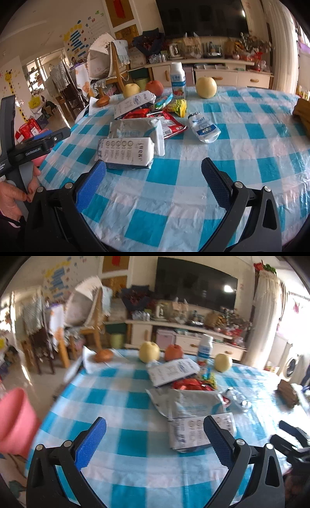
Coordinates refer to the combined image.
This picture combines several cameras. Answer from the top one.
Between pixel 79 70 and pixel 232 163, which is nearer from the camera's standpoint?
pixel 232 163

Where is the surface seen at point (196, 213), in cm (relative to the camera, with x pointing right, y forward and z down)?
(6.4, 13.3, 12.8)

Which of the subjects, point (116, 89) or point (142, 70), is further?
point (116, 89)

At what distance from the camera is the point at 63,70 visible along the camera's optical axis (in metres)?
0.986

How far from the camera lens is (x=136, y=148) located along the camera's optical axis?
21.5cm

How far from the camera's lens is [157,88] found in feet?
1.479

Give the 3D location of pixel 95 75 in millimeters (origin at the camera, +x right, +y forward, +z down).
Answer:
(-802, 1397, -718)

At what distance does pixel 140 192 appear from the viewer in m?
0.183

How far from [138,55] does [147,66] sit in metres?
0.277

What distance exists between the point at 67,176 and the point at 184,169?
291 mm

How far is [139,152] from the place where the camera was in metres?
0.209

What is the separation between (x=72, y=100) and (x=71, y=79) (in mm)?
362

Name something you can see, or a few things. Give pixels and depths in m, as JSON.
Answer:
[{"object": "white bottle", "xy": [178, 80], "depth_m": 0.382}, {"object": "red apple", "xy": [154, 87], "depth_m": 0.450}, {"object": "yellow-green snack packet", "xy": [177, 107], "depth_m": 0.335}, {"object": "worktop", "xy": [222, 155], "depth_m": 0.201}, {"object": "flattened white carton", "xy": [126, 153], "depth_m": 0.218}, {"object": "crumpled white wrapper", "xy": [136, 129], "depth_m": 0.274}]

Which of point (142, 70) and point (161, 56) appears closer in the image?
point (161, 56)

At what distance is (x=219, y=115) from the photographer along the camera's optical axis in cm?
30.0

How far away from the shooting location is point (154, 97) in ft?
1.113

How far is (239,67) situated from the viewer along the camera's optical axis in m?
1.035

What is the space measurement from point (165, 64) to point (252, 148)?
139.3 centimetres
